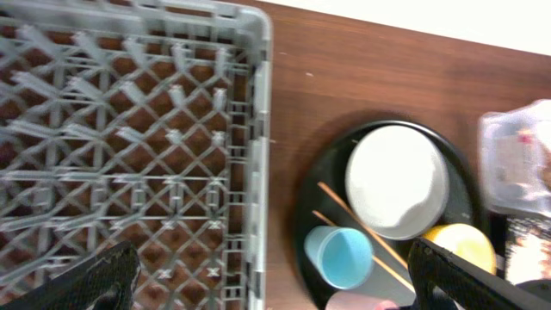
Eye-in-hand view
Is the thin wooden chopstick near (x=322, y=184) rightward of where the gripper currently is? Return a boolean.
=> true
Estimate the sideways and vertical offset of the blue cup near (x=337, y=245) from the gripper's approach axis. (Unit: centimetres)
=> To line the gripper up with the blue cup near (x=337, y=245) in its own frame, it should move 9.0 centimetres to the right and 22.6 centimetres down.
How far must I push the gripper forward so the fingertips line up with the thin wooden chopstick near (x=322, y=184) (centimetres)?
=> 31.3 centimetres more.
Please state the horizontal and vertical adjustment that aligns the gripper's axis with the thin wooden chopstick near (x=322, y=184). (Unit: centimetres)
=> Move 7.4 centimetres to the right and 16.8 centimetres down.
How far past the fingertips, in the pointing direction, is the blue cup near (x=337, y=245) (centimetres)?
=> About 23.8 centimetres along the axis.
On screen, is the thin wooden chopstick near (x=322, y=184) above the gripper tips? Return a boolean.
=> True.
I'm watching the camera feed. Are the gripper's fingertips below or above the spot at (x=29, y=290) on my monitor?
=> The gripper's fingertips appear above the spot at (x=29, y=290) in the shot.
